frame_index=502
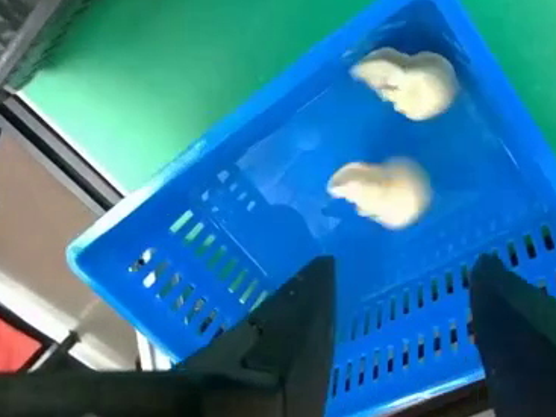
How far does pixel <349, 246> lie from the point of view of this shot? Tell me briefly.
24.7 centimeters, roughly.
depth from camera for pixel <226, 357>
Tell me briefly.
About 6.5 centimeters.
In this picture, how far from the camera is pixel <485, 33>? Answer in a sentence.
It's roughly 19.3 centimeters from the lens.
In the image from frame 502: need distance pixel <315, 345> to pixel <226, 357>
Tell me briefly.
About 1.8 centimeters, straight-line.
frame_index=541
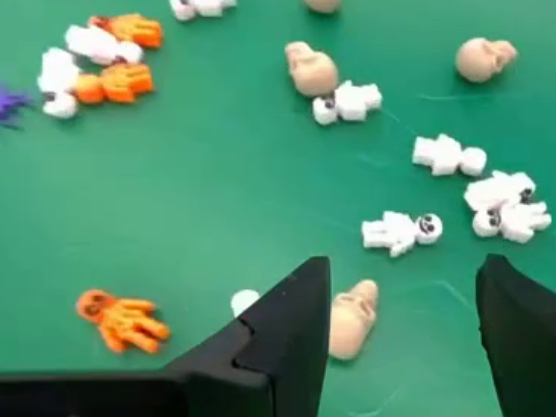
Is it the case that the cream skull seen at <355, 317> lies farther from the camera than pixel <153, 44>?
No
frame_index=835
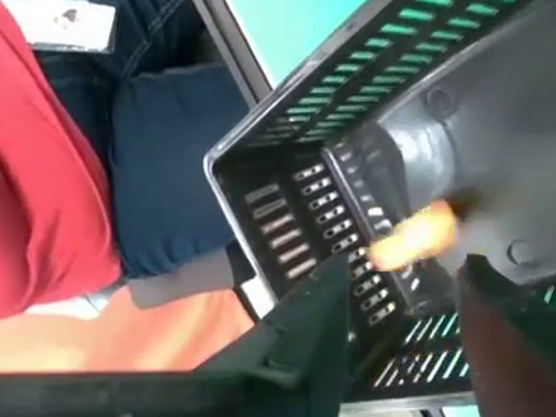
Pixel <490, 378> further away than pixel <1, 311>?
No
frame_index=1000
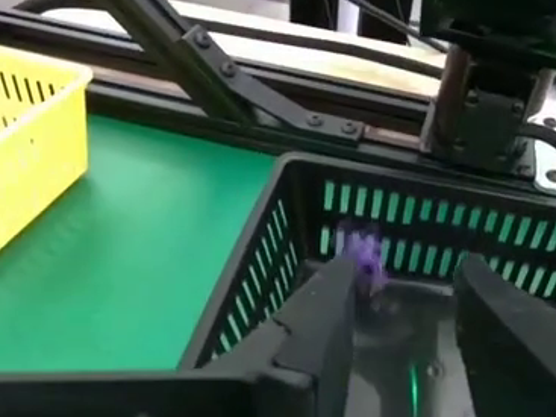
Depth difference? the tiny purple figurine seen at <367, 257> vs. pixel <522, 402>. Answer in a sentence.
My estimate is 14.3 centimeters.
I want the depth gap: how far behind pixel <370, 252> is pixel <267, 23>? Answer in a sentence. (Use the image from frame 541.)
The gap is 6.0 centimeters.
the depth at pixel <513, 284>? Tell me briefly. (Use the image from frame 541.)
Around 8.4 centimeters.
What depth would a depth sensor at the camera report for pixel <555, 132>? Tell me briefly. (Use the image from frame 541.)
Somewhere near 24.4 centimeters.
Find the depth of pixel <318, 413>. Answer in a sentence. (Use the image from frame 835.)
Its depth is about 7.2 centimeters.
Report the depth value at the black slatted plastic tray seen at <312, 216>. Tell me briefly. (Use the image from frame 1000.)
Roughly 21.9 centimeters from the viewpoint.
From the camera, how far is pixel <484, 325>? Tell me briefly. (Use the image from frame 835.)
8.4 centimeters from the camera.
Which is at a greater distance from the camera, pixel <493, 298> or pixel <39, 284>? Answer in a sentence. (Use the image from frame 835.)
Pixel <39, 284>, it's more distant.
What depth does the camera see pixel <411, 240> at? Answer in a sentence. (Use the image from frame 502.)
The camera is 23.5 centimeters from pixel <411, 240>.
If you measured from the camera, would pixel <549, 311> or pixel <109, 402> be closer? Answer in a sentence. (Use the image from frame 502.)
Pixel <109, 402> is nearer the lens.
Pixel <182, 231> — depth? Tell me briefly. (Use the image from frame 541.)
About 23.0 centimeters from the camera.
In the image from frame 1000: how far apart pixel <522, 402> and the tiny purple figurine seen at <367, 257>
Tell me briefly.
Roughly 14.3 centimeters in a straight line.
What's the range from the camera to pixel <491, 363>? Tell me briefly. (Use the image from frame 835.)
8.1 centimeters from the camera.
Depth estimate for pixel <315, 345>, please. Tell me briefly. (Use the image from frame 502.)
Approximately 7.7 centimeters.
